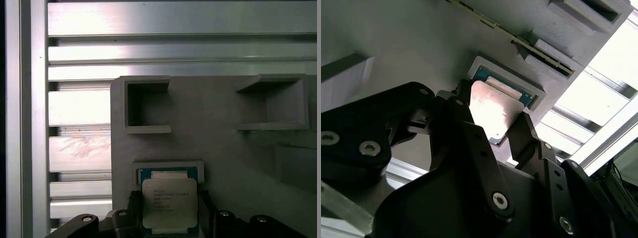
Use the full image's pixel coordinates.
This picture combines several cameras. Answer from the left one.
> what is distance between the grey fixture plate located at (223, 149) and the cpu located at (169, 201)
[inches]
2.4
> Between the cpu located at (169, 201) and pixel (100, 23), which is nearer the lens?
cpu located at (169, 201)
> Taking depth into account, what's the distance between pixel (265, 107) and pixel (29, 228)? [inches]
9.0
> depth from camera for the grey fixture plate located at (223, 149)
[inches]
6.6
